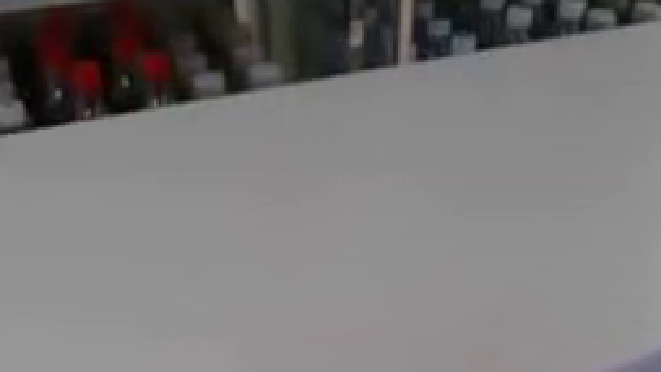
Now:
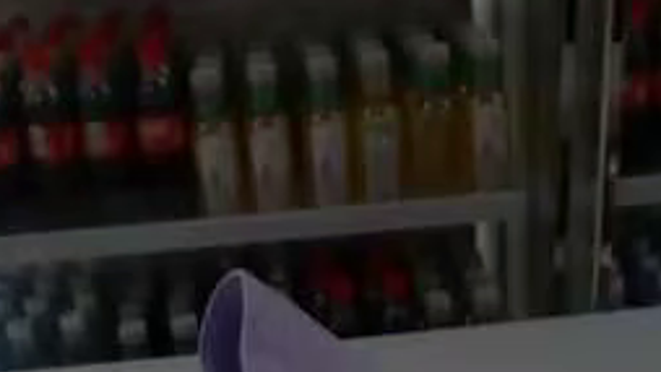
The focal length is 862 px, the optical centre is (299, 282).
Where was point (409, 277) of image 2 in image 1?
[168, 58]
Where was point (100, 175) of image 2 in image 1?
out of view
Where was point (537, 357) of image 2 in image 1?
[438, 115]
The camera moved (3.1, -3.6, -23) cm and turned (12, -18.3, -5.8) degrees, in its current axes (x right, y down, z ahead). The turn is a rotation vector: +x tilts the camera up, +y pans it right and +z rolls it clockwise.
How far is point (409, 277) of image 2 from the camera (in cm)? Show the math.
Match in image 1: (168, 58)
Lens distortion: small
With the camera's turn undone = (168, 58) rotated by (-12, 18.3, 5.8) degrees = (460, 246)
Parallax in x = 460 - 409 = 51 px
Pixels from centre = 460 - 299 = 161 px
Depth = (focal length * move right - pixels from centre * move ahead) / parallax = (862 * 3.1 - 161 * (-23)) / 51 = (2672.2 - (-3703)) / 51 = 6375.2 / 51 = 125.0 cm
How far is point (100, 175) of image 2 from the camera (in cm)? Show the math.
Match in image 1: out of view, so can't triangulate
Estimated depth ~ 112.7 cm
